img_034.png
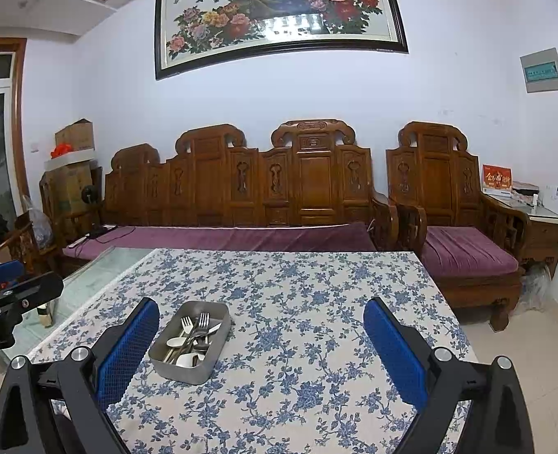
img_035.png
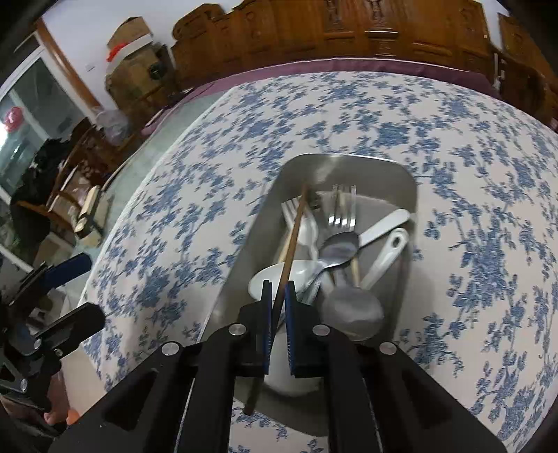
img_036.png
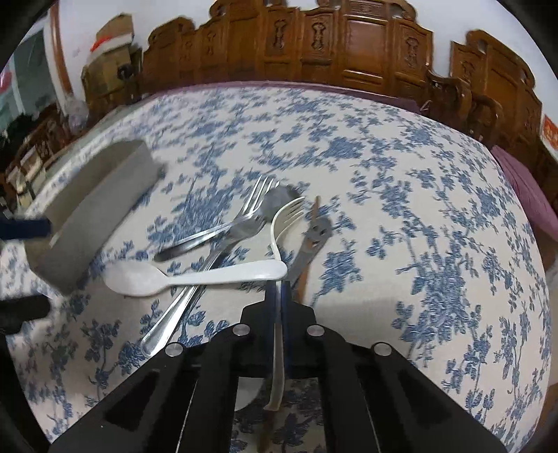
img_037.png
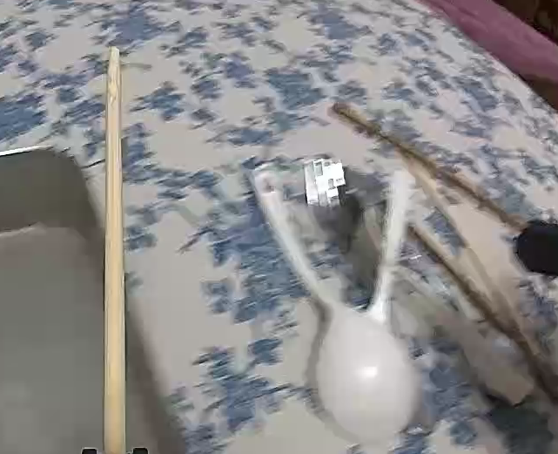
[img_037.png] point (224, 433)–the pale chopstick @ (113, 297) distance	0.11 meters
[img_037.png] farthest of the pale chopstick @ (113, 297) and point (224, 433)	point (224, 433)
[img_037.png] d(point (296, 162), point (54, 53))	0.24 meters
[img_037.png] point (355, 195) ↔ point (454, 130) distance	0.20 meters
